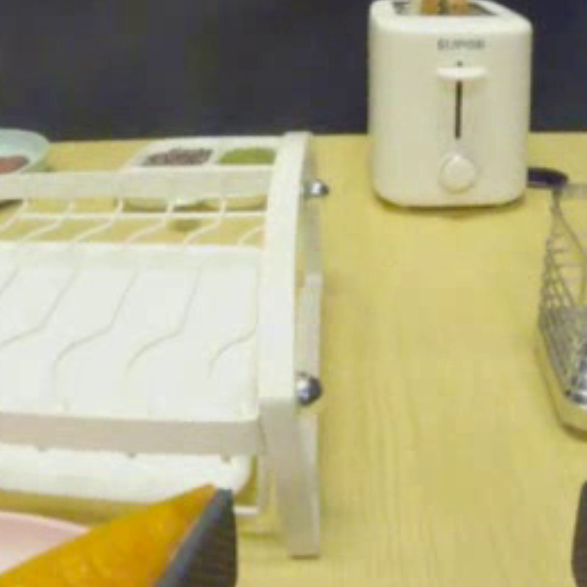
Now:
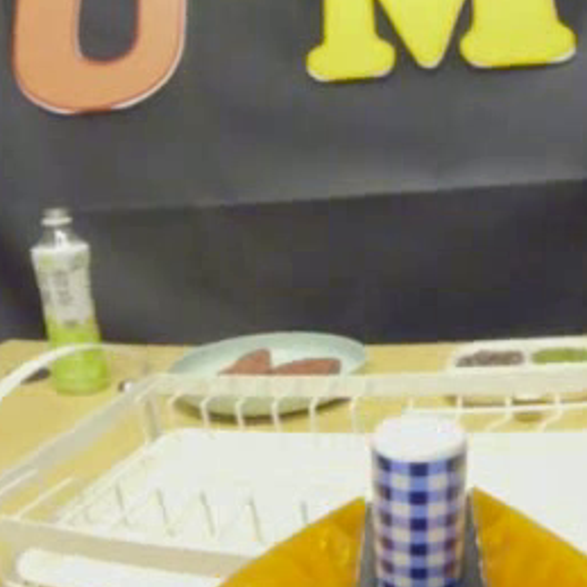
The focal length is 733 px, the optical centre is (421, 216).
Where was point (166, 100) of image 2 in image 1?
out of view
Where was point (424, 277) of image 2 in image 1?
[134, 79]
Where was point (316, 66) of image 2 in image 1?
out of view
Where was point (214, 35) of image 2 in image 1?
out of view
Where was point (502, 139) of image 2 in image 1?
out of view
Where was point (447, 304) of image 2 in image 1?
[157, 108]
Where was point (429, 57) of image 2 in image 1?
out of view
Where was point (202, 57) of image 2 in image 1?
out of view
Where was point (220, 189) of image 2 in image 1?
out of view
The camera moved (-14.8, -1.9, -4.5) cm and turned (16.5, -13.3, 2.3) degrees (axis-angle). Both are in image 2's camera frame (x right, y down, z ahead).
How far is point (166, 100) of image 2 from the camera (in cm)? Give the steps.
In image 1: out of view, so can't triangulate
Depth: about 92.5 cm
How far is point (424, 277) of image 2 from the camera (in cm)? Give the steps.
In image 1: (134, 79)
Lens distortion: too large to triangulate
Depth: about 91.9 cm
